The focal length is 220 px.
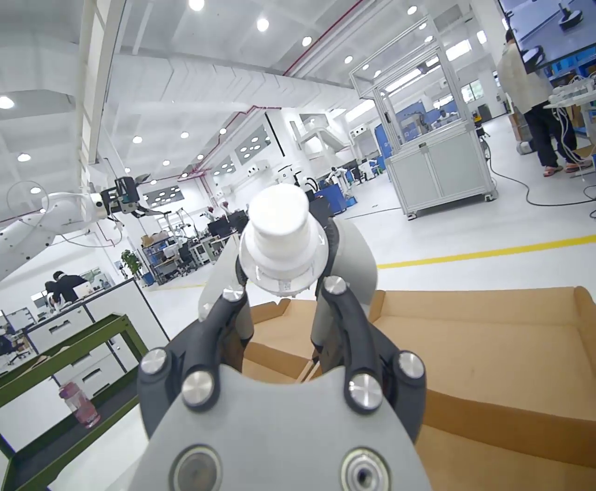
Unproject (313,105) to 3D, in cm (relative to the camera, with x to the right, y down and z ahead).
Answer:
(72.9, -435.3, 706.9)

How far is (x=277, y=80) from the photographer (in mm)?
5587

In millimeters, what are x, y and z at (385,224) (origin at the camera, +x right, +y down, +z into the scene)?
(1319, -199, 3059)

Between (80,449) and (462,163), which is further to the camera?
(462,163)

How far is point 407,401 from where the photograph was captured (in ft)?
0.20

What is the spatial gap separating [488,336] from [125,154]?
764.6 centimetres

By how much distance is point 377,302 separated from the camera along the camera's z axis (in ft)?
1.65

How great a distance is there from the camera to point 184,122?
18.836ft

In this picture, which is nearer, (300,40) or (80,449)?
(80,449)

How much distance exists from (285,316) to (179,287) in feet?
16.71

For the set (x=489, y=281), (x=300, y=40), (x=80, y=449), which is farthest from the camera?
(x=300, y=40)

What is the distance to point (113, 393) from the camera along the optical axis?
1.05 meters

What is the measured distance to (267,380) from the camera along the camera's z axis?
0.47 m

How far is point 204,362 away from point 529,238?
6.961 feet

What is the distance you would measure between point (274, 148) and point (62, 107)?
4974mm

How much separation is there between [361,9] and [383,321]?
6427mm

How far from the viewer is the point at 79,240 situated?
6056mm

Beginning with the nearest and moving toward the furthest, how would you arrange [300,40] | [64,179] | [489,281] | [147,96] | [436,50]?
[489,281] → [436,50] → [147,96] → [300,40] → [64,179]

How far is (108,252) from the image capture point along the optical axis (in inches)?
241.44

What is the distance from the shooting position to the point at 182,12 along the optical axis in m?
3.27

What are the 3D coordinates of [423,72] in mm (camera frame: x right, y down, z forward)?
(1576, -1975, 2464)

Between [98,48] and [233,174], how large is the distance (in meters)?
4.37

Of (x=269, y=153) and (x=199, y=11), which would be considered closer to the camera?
(x=199, y=11)
